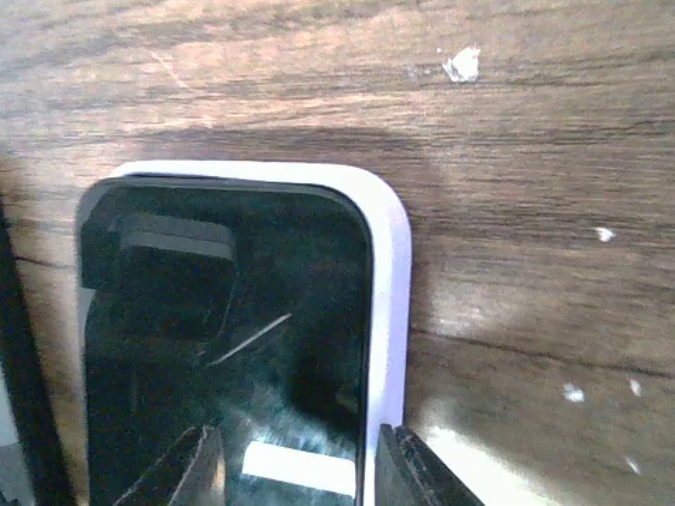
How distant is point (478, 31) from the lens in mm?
92

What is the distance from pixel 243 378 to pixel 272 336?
1.2cm

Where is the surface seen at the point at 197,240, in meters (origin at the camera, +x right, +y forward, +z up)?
(-0.029, 0.111, 0.003)

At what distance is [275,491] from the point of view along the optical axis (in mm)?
110

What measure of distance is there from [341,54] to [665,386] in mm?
78

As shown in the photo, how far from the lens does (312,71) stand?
0.107 m

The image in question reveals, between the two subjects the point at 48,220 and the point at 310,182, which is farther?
the point at 48,220

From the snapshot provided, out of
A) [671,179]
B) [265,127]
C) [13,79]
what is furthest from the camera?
[13,79]

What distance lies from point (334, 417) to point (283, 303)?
0.023 m

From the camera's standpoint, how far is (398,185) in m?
0.103

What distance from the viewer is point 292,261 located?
10.2cm

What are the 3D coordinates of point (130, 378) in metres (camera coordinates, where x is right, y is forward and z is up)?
(-0.048, 0.123, -0.029)

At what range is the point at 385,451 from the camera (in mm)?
88

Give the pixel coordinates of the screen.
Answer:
(223, 331)

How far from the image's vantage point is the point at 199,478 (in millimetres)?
79

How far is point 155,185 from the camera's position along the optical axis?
0.113 metres

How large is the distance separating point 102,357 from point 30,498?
0.256ft
